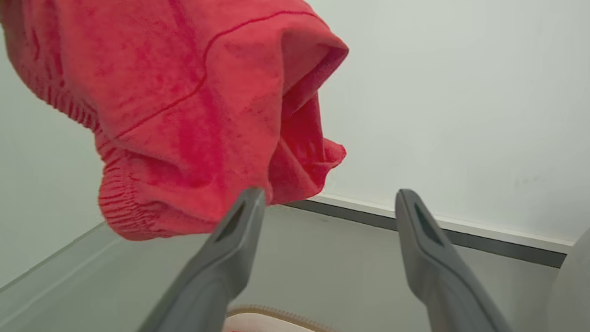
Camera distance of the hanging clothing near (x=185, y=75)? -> 6.2 inches
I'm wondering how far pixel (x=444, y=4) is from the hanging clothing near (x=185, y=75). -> 22.2 inches
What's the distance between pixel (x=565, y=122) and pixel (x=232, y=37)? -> 25.1 inches
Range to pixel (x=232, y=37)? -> 5.5 inches
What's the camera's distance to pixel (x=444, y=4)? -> 22.2 inches
